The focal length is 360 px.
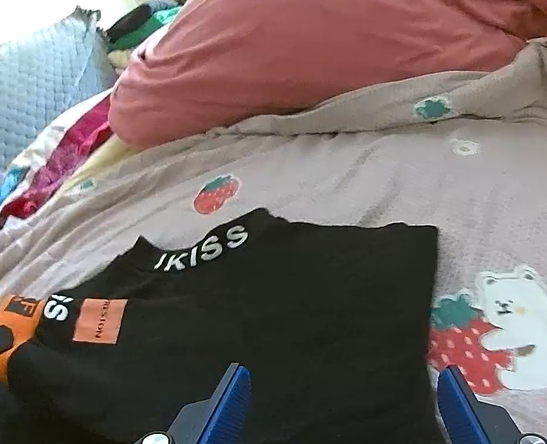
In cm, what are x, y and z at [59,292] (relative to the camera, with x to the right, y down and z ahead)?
(-25.1, 6.7, 36.0)

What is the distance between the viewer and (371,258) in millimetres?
230

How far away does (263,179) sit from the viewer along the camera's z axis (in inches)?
15.63

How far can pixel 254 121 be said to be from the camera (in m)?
0.484

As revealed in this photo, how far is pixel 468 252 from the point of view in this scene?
219 mm

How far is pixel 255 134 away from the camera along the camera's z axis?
493 millimetres

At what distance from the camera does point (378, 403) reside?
5.78 inches

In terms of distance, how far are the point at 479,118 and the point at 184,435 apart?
1.383 feet

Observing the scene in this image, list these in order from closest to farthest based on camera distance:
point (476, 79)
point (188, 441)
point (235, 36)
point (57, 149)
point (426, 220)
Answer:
1. point (188, 441)
2. point (426, 220)
3. point (476, 79)
4. point (235, 36)
5. point (57, 149)

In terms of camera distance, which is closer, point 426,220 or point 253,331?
point 253,331

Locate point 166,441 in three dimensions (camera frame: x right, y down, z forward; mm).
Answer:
(-28, 50, 72)

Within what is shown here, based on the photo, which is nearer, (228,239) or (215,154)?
(228,239)

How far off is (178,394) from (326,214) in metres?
0.189

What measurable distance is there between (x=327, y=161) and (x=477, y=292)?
0.745 feet

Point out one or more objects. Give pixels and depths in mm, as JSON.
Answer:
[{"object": "pink duvet", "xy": [348, 19], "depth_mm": 375}, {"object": "sweatshirt", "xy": [287, 343], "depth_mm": 201}]

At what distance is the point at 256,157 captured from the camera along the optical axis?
45.0 centimetres

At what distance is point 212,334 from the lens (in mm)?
225

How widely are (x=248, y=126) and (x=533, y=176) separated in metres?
0.362
